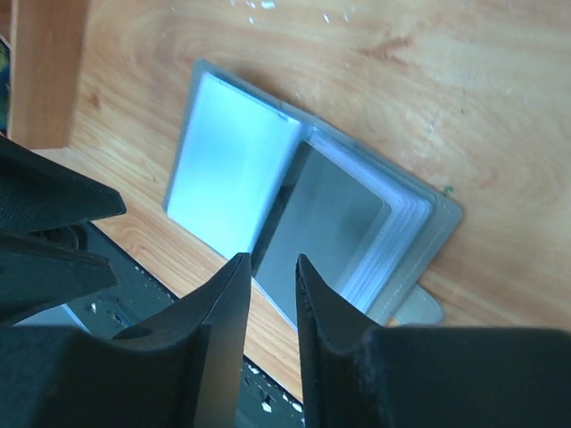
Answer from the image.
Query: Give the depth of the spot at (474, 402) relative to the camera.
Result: 0.029 m
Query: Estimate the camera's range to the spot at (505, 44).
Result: 0.139 m
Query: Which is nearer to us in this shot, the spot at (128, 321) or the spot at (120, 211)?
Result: the spot at (120, 211)
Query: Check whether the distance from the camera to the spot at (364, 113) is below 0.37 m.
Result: yes
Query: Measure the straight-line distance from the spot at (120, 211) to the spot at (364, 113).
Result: 0.119 m
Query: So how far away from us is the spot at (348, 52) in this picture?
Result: 0.177 m
